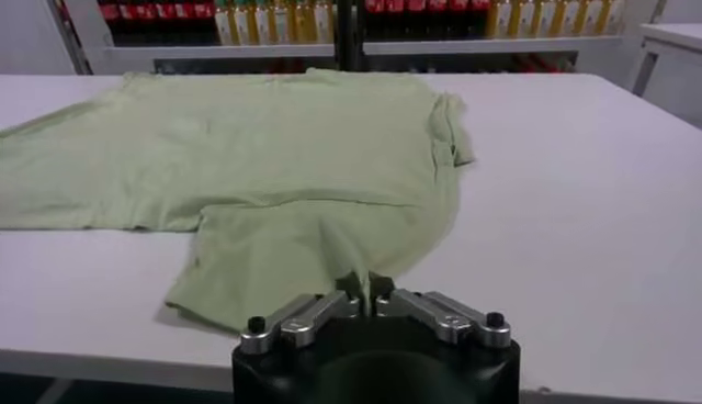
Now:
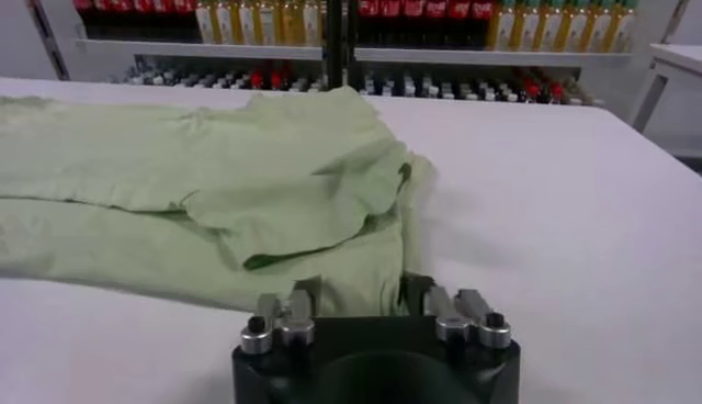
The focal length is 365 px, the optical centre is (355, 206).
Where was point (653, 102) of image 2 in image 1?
[645, 78]
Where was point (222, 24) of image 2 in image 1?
[239, 27]
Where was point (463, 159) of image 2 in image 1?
[476, 110]
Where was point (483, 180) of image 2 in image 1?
[495, 123]
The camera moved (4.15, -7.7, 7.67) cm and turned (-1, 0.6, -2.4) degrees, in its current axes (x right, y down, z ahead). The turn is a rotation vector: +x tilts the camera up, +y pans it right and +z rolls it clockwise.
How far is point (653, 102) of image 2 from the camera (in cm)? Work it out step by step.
Same point in image 1: (645, 78)
Lens distortion: small
Corrected for the turn = (645, 78) rotated by (1, -0.6, 2.4) degrees = (646, 84)
Shift in y = 84 - 102 = -18 px
Pixels from centre = 84 - 206 = -122 px
Depth = (focal length · move down - pixels from centre · move ahead) / shift = (365 · (-7.7) - (-122) · 7.67) / (-18) = (-2810.5 - (-935.74)) / (-18) = -1874.76 / (-18) = 104.2 cm
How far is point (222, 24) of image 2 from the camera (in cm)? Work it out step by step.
Same point in image 1: (239, 27)
Lens distortion: small
Corrected for the turn = (239, 27) rotated by (1, -0.6, 2.4) degrees = (242, 14)
Shift in x = 242 - 222 = 20 px
Pixels from centre = 242 - 355 = -113 px
Depth = (focal length · move right - pixels from centre · move ahead) / shift = (365 · 4.15 - (-113) · 7.67) / 20 = (1514.75 - (-866.71)) / 20 = 2381.46 / 20 = 119.1 cm
